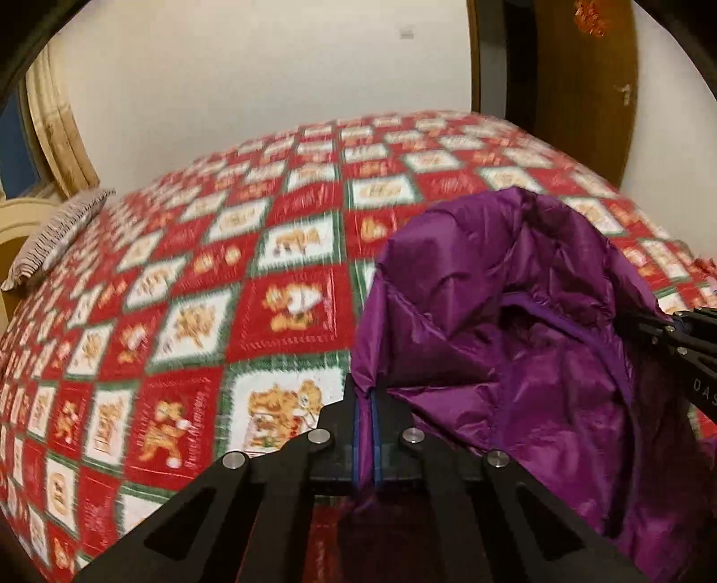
What's the z-distance of the purple jacket @ (516, 341) from the camera?

approx. 15.1 cm

Find the real distance, not the image one, between the spot at (414, 283) and the purple jacket @ (516, 341).

approx. 7.9 cm

depth from camera for the spot at (414, 283)

approx. 13.4 cm

What's the distance from my viewpoint to the spot at (396, 304)?

approx. 12.6 cm

